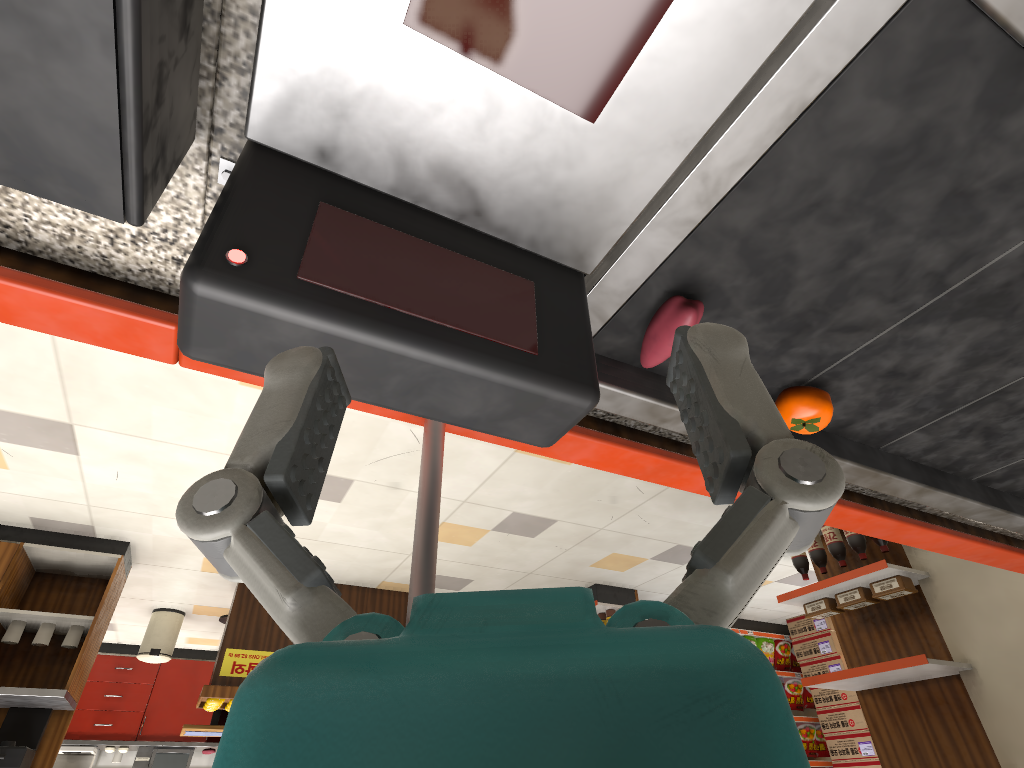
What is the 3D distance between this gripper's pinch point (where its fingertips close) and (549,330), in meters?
0.387

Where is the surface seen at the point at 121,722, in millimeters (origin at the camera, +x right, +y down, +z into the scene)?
(-3671, 3182, 5232)

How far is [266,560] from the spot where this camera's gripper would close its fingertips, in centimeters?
6.1

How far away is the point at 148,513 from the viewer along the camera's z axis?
10.268ft

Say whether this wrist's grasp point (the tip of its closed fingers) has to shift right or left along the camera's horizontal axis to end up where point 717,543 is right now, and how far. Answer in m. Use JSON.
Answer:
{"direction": "right", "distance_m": 0.030}

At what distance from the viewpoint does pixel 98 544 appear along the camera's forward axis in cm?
338.0

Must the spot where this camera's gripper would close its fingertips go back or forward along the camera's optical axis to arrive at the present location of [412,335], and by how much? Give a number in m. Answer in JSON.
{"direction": "forward", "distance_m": 0.305}

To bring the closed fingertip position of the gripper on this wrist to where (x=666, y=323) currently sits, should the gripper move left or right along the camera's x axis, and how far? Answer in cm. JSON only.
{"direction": "right", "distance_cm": 16.5}

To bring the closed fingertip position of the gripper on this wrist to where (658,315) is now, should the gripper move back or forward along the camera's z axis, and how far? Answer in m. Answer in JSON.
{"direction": "forward", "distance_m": 0.479}

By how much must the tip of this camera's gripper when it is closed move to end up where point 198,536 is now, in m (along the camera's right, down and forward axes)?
(-0.046, 0.028, -0.036)

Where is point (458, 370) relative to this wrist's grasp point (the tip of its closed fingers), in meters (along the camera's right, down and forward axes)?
(-0.041, -0.006, 0.324)

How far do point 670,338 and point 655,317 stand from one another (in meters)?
0.030

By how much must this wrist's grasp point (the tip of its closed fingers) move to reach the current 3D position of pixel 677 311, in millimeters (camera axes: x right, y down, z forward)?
(172, -70, 454)

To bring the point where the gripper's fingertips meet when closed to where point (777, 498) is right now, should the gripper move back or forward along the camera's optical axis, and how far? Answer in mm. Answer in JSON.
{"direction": "back", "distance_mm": 37}

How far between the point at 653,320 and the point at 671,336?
32mm

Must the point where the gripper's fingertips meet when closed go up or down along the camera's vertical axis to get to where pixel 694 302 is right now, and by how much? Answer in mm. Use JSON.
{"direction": "up", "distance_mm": 80}

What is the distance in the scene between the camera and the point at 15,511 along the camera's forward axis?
3.080m

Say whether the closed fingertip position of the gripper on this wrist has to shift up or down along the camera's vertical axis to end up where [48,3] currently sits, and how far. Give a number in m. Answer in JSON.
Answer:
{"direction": "up", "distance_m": 0.196}

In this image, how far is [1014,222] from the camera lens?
532 millimetres

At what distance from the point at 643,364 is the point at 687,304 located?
107 mm
